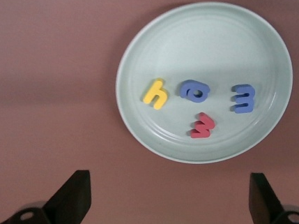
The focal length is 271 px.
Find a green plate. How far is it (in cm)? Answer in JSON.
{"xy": [171, 33], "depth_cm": 29.5}
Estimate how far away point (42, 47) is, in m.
0.293
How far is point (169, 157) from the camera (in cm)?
33.5
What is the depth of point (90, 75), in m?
0.311
